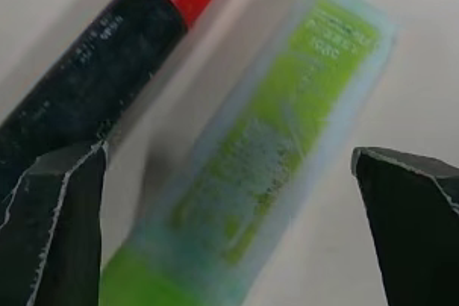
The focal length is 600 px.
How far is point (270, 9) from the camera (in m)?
0.15
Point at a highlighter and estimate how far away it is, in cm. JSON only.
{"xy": [240, 190], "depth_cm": 12.5}
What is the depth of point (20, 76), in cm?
14.0
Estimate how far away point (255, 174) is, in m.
0.13
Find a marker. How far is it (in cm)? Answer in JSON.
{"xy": [59, 128], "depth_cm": 12.3}
